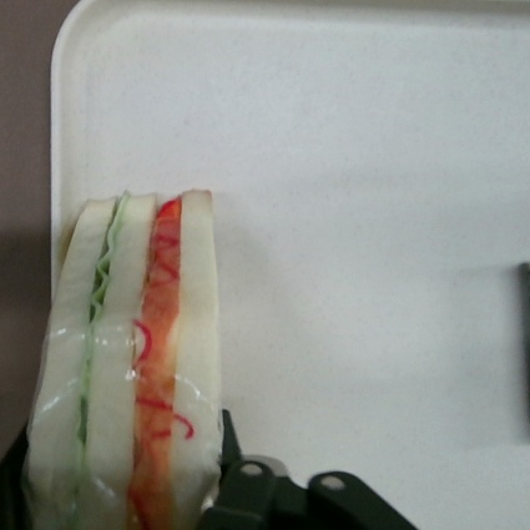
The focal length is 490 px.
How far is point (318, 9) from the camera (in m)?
0.188
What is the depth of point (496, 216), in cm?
19.5
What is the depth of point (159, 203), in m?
0.188
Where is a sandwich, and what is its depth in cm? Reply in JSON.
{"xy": [127, 356], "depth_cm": 12.3}
